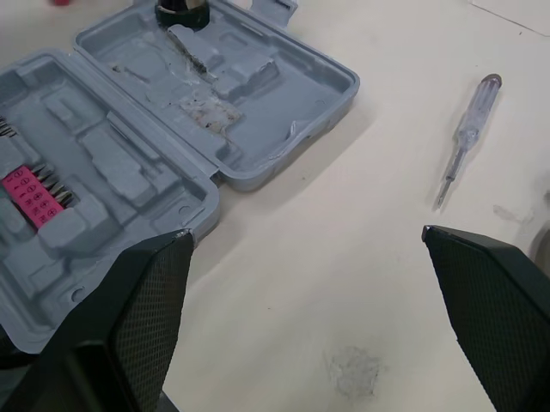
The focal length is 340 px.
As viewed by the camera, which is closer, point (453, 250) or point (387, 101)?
point (453, 250)

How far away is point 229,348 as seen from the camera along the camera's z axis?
0.561ft

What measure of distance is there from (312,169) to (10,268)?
0.180 metres

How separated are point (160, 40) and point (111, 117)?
0.098 meters

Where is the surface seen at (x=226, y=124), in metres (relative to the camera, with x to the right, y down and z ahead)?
(-0.036, -0.058, 0.234)

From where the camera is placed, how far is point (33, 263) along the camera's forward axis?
17.9cm

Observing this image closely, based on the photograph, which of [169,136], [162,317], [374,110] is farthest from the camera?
[374,110]

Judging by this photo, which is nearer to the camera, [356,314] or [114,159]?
[356,314]

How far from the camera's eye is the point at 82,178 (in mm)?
209

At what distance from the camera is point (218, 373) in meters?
0.165

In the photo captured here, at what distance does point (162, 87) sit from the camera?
256 millimetres

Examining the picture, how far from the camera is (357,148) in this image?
0.233m

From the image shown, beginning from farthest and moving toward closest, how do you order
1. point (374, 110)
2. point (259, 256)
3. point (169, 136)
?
point (374, 110)
point (169, 136)
point (259, 256)

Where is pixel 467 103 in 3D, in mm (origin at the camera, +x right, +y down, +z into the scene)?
(146, -80, 259)

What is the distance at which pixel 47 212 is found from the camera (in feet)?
0.616

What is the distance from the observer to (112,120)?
0.229 meters

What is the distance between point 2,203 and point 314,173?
18.5 cm

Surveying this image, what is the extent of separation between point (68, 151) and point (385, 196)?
0.688ft

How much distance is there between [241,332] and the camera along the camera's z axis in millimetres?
175

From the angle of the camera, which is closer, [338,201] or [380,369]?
[380,369]

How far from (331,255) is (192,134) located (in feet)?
0.385

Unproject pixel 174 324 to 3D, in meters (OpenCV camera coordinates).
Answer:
(-0.026, 0.029, 0.083)

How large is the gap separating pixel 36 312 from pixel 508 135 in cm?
31.4
